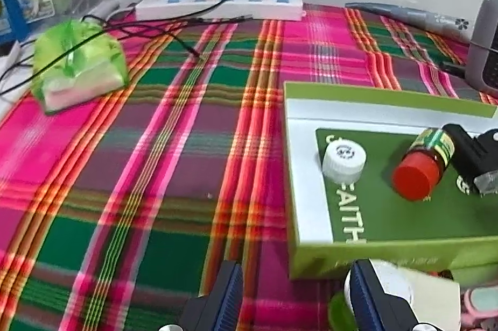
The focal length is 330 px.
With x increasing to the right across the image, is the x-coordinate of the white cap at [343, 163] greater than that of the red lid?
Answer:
no
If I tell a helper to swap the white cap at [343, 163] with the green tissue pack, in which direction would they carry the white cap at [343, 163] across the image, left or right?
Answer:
left
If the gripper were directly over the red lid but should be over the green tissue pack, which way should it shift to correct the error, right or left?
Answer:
left
